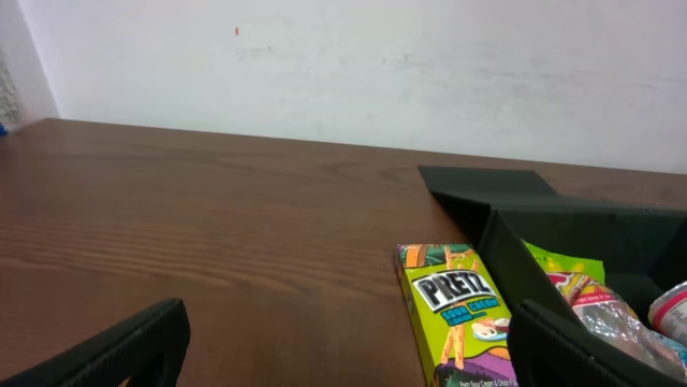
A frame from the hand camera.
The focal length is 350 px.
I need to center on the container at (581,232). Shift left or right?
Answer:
right
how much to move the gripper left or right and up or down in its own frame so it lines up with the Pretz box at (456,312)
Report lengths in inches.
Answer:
Aligning the claw with the Pretz box at (456,312) in the gripper frame takes 3.4 inches to the right and 5.1 inches down.
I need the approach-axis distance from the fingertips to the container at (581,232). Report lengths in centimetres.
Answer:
About 21.9 centimetres.
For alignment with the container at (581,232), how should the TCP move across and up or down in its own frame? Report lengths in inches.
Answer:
The gripper should go 9.1 inches to the right and 4.4 inches down.
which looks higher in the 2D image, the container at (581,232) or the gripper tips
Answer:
In the 2D image, the container at (581,232) appears higher than the gripper tips.
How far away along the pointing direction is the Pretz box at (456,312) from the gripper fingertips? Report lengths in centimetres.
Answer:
Approximately 13.4 centimetres.
